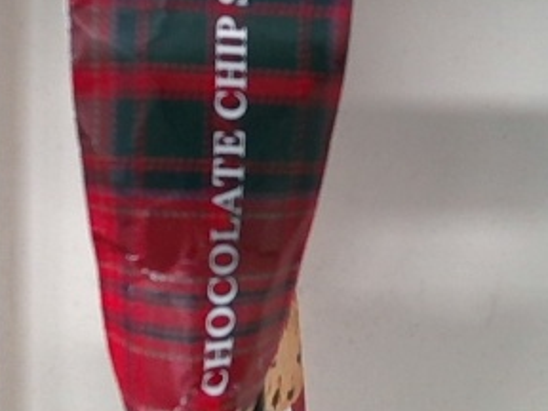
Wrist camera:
Q1. Could you work out the distance between the surface at <141, 299> and the box at pixel <212, 120>? Write "N/A" for anything that's not in the picture.
A1. About 0.025 meters.

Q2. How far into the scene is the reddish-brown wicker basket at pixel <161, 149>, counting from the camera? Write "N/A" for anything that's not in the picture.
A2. N/A

Q3. Which is nearer in depth, the surface at <282, 389> or the surface at <284, 14>?
A3. The surface at <284, 14>.

